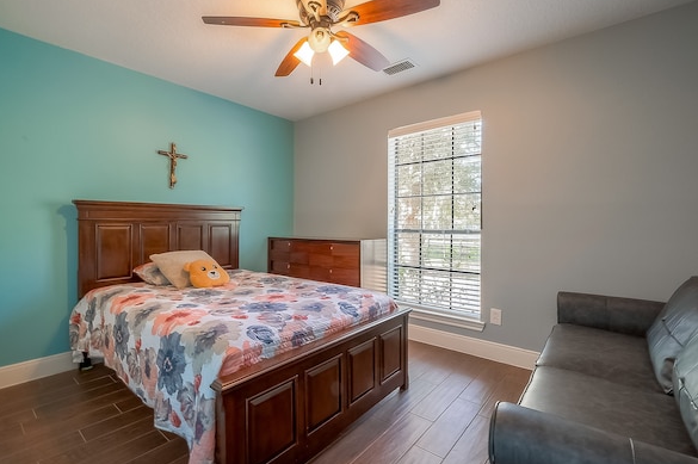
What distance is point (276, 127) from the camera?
446cm

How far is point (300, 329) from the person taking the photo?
1749 millimetres

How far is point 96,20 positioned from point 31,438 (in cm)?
277

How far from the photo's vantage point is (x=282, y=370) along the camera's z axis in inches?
60.4

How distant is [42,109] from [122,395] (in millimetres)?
2371

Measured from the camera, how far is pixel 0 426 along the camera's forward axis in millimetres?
2038

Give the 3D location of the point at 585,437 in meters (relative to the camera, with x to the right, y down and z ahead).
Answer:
(0.67, 0.58, 0.91)

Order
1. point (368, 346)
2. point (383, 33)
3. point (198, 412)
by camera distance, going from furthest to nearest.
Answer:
point (383, 33), point (368, 346), point (198, 412)

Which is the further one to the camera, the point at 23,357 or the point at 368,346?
the point at 23,357

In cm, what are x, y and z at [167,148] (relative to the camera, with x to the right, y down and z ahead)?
(-190, -88, 339)

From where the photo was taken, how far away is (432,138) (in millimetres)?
3344

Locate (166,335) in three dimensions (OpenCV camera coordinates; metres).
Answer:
(-0.93, 0.53, 1.67)

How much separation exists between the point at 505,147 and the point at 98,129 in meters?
3.68

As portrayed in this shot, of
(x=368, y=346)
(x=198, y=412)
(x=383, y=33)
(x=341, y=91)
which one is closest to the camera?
(x=198, y=412)

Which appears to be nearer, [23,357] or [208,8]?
[208,8]

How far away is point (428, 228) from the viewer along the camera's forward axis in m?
3.40

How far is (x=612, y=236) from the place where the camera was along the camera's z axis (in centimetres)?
237

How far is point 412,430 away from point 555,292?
5.37 feet

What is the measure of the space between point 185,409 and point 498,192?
2.79 metres

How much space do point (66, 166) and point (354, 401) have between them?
3.03 m

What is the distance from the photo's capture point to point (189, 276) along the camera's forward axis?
9.13 ft

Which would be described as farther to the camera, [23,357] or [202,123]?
[202,123]

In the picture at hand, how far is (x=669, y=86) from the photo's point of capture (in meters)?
2.15
